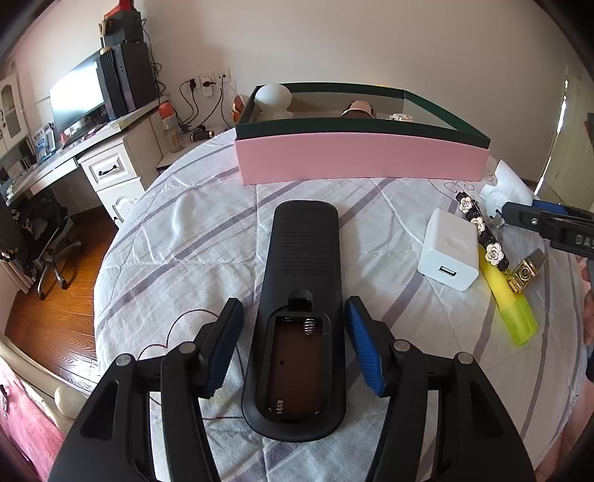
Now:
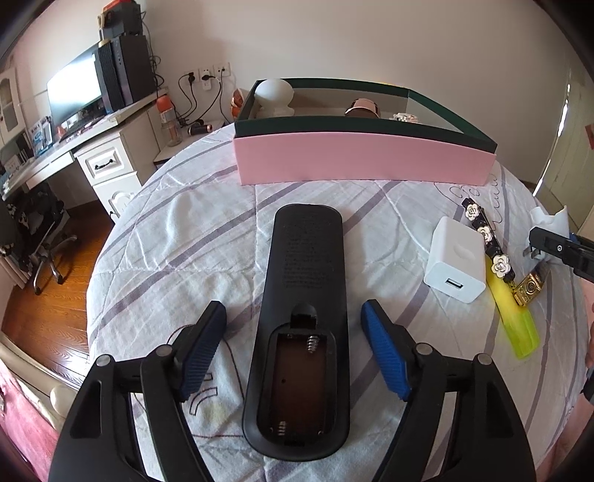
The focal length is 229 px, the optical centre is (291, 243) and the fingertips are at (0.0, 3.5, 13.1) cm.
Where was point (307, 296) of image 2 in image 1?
[303, 282]
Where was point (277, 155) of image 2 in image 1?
[277, 155]
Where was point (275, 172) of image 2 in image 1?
[275, 172]
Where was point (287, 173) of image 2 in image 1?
[286, 173]
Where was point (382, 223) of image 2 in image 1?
[376, 218]
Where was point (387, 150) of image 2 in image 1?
[382, 149]
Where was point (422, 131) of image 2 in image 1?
[417, 129]
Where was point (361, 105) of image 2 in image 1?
[357, 107]
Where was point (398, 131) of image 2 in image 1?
[393, 130]
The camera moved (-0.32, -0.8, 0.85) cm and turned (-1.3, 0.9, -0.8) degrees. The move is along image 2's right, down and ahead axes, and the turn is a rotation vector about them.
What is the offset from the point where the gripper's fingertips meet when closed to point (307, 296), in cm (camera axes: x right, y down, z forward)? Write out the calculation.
In image 1: (303, 282)
Lens distortion: small
Without the rotation = (303, 282) rotated by (1.3, -0.9, 0.8) degrees = (299, 277)
Disparity in y = 277 - 296 = -19 px
Pixels from centre = 277 - 243 = 34 px
Depth = (focal length * move down - pixels from centre * move ahead) / disparity = (229 * (-0.8) - 34 * 0.85) / (-19) = (-183.2 - 28.9) / (-19) = -212.1 / (-19) = 11.2 cm
Right of the camera = (x - centre x) * depth / focal length = (307 - 291) * 11.2 / 229 = 0.8 cm
Down from the camera = (y - centre y) * depth / focal length = (296 - 243) * 11.2 / 229 = 2.6 cm
From the fingertips = (right, down, depth) - fingertips = (0.8, 2.6, 11.2) - (0.0, 3.5, 13.1) = (0.8, -0.9, -1.9) cm
If I closed now, would that point be between the fingertips? maybe
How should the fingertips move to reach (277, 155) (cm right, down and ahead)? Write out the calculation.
In image 1: (277, 155)
Lens distortion: small
Without the rotation = (277, 155) rotated by (1.3, -0.9, 0.8) degrees = (275, 149)
Disparity in y = 149 - 155 = -6 px, too small to triangulate
Depth by eye ~ 17.5 cm
Right of the camera ~ -1.1 cm
Down from the camera ~ -7.2 cm
From the fingertips = (right, down, depth) - fingertips = (-1.1, -7.2, 17.5) - (0.0, 3.5, 13.1) = (-1.1, -10.7, 4.4) cm
If I closed now, would that point be between the fingertips? no
